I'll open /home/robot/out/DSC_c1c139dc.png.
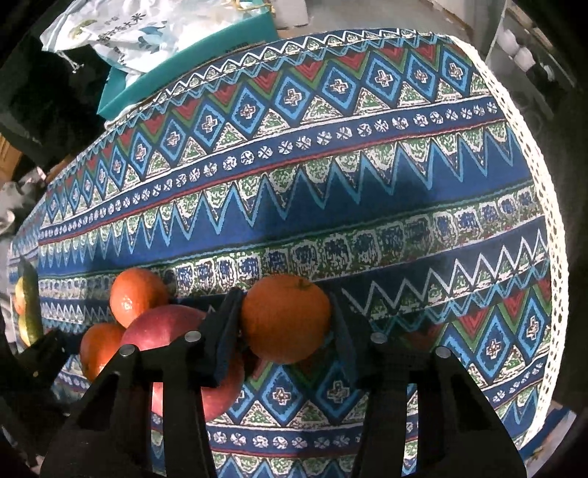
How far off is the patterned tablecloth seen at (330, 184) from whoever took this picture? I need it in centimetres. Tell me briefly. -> Roughly 13.9 cm.
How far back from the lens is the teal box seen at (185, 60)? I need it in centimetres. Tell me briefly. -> Its depth is about 24.7 cm.
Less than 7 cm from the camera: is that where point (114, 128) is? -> Nope.
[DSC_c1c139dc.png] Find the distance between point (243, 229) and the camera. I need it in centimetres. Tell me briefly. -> Its depth is about 14.9 cm.
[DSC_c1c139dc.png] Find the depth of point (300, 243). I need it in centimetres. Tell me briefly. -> Approximately 13.8 cm.
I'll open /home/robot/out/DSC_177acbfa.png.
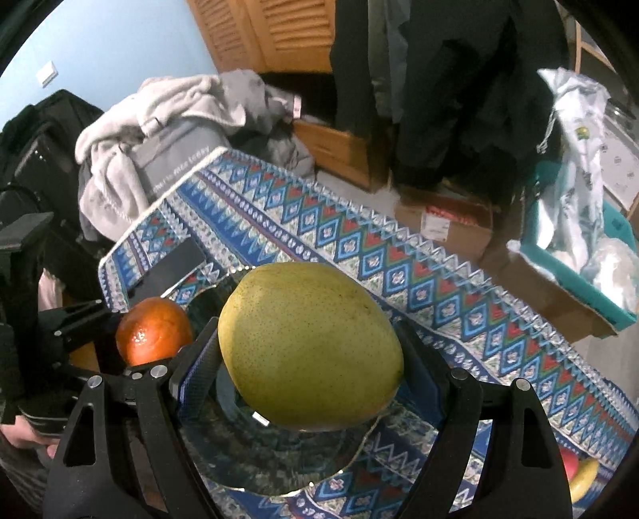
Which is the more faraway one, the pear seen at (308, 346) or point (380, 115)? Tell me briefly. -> That's point (380, 115).
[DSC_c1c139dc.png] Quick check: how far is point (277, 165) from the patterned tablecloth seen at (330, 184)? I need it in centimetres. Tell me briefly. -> Roughly 3.9 cm.
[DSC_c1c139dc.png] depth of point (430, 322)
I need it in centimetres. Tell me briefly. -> Around 10.6 cm.
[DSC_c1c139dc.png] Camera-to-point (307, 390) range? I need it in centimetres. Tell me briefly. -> It's 11.9 cm away.
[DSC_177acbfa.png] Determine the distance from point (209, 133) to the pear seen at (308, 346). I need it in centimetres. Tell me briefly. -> Approximately 55.9 cm.
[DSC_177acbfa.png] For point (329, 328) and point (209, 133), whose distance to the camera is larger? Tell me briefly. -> Point (209, 133).
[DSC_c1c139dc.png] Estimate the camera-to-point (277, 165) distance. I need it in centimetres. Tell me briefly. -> Roughly 14.9 cm from the viewpoint.
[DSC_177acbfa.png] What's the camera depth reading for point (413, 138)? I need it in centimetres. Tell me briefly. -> That's 38.2 cm.
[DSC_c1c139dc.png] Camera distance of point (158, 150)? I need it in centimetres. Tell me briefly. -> I'd say 16.9 cm.
